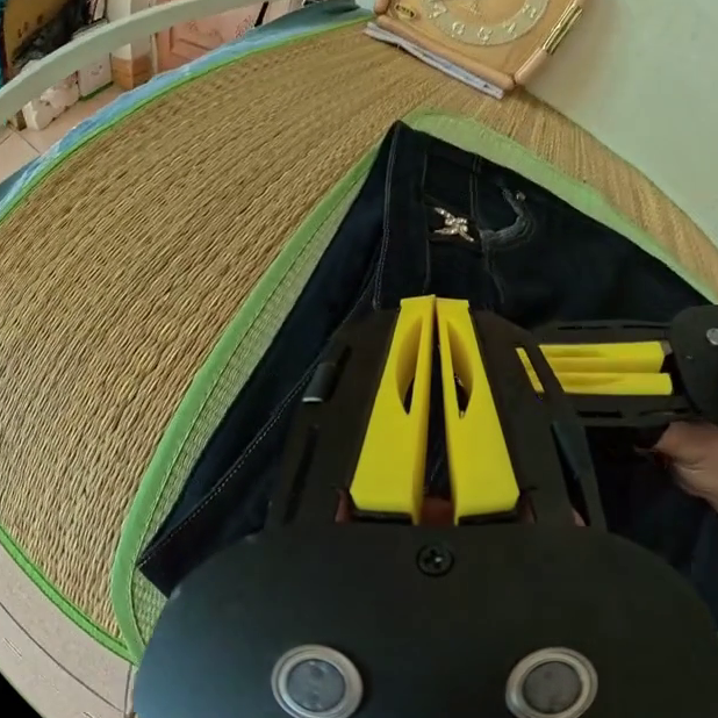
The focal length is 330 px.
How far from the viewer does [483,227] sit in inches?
11.69

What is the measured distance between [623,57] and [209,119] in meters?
0.805

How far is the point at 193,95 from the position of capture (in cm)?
31.1

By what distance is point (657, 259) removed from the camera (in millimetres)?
372

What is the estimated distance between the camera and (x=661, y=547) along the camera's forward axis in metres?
0.218

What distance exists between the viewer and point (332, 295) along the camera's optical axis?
0.797 feet

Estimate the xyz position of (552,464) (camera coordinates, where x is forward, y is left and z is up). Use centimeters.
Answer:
(6.3, -4.2, -2.5)

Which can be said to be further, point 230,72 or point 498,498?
point 230,72

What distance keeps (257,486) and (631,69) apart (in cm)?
94.0

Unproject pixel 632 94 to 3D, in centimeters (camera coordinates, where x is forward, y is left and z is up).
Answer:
(38.7, -57.8, 58.5)

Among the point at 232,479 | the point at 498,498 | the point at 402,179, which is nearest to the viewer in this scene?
the point at 498,498

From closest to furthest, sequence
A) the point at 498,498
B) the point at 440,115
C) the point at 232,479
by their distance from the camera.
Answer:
1. the point at 498,498
2. the point at 232,479
3. the point at 440,115

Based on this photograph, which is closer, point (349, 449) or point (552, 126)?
point (349, 449)

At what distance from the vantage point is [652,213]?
0.463 meters

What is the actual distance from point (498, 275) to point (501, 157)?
0.250 metres

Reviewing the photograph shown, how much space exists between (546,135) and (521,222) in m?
0.348

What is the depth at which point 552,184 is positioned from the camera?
388mm

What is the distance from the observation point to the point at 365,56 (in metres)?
0.426

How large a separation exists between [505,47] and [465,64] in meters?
0.100

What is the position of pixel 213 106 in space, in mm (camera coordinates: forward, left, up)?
(310, 198, 291)

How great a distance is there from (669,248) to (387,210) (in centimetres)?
62.7

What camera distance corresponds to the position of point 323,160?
30.7 centimetres
